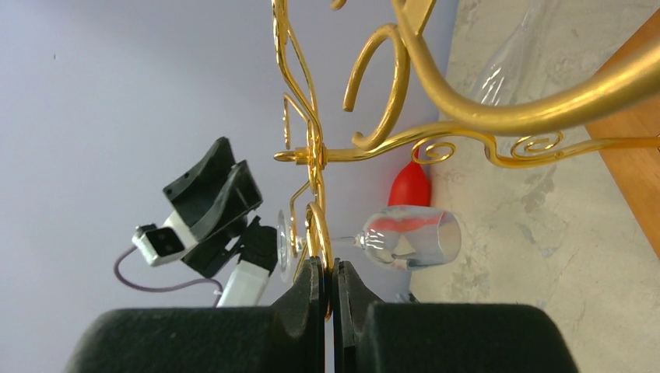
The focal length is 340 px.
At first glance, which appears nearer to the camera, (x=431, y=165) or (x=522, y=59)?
(x=522, y=59)

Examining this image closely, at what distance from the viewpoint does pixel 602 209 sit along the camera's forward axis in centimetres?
35.6

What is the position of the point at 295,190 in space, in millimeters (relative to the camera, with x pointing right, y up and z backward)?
(-85, 1, -702)

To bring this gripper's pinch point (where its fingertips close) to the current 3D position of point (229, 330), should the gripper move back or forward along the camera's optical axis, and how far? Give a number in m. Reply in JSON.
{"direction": "back", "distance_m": 0.116}

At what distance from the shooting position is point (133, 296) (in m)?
0.697

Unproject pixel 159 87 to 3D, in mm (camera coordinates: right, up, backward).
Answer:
(-317, 186, -599)

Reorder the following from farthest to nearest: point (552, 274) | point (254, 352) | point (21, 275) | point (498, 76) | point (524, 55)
1. point (21, 275)
2. point (498, 76)
3. point (524, 55)
4. point (552, 274)
5. point (254, 352)

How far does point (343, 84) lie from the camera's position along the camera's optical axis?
0.665 meters

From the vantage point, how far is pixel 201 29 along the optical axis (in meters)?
0.587

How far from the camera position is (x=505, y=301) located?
489 mm

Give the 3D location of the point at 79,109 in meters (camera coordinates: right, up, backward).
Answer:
(-0.449, 0.144, -0.584)

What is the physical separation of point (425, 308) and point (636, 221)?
1.331 feet

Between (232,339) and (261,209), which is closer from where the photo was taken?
(232,339)

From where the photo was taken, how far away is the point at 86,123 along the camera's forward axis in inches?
23.31

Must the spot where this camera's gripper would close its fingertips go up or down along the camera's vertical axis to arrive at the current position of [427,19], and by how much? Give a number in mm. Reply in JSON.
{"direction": "up", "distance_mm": 64}

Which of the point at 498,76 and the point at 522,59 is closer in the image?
the point at 522,59

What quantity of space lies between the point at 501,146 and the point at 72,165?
736mm

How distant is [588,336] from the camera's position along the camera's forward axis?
366 mm

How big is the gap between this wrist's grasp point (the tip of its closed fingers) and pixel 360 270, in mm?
655

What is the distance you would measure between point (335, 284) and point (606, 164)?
1.206 feet

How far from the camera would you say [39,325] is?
0.676 m

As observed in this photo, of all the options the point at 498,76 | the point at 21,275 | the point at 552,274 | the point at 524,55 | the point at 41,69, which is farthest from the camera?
the point at 21,275

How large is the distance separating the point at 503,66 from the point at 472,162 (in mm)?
158

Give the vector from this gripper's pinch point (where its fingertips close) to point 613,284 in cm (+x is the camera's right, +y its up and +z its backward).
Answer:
(28.7, -6.9, -19.5)

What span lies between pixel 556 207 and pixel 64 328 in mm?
914

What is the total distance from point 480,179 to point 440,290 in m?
0.238

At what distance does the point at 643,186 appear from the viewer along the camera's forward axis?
304 mm
